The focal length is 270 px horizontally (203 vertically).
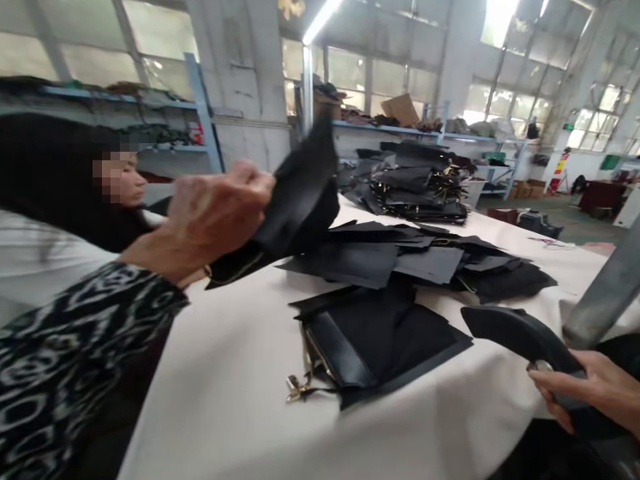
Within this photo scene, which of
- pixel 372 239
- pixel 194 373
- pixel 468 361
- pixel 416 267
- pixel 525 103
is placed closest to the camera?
pixel 468 361

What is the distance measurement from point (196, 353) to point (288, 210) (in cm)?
32.1

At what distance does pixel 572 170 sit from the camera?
4555 mm

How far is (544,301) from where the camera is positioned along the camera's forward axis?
45.0cm

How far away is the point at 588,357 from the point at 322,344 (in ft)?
1.181

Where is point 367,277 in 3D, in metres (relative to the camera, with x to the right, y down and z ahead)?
(0.100, 0.105, 0.558)

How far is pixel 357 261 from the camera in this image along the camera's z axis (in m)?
0.601

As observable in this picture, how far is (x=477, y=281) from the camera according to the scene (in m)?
0.511

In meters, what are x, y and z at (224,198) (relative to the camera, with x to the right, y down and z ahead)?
(-0.073, -0.045, 0.253)

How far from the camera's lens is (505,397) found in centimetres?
34.9

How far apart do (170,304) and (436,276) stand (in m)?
0.417

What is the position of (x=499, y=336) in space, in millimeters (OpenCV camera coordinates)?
(207, 153, 269)

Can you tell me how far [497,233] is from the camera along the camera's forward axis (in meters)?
0.919

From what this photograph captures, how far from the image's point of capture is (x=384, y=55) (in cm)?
295.3

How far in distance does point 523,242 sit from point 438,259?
0.557m

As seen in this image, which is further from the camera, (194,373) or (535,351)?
(194,373)

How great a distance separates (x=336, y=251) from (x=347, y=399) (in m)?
0.385

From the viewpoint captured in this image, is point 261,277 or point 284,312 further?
point 261,277

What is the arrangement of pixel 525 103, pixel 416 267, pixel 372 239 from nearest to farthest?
pixel 416 267
pixel 372 239
pixel 525 103

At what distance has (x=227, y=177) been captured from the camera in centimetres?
26.2

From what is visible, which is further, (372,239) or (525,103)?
(525,103)

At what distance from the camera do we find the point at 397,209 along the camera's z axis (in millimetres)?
1190

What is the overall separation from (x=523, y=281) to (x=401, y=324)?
33.1 centimetres
